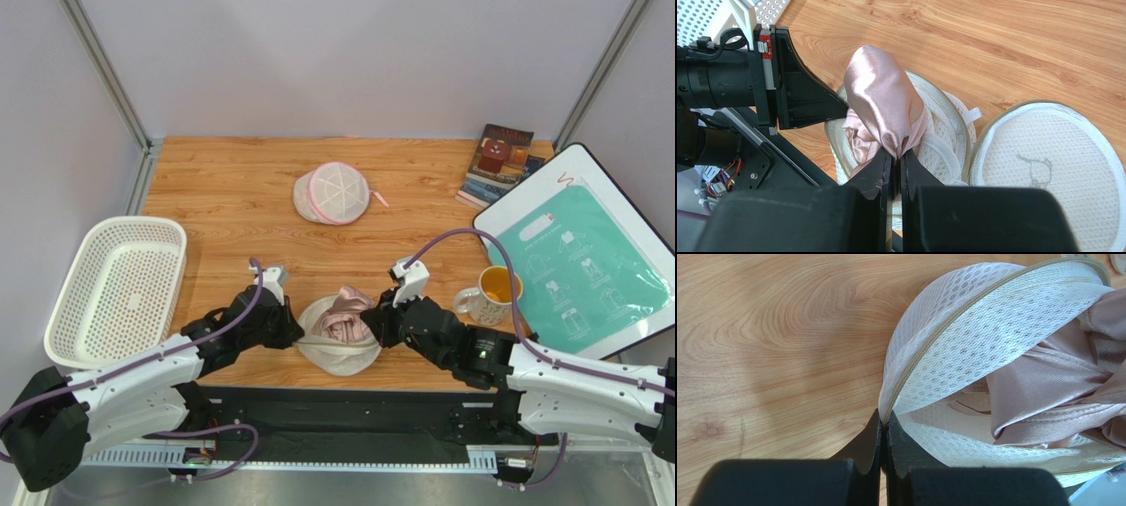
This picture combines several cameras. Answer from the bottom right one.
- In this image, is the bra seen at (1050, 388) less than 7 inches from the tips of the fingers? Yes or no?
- Yes
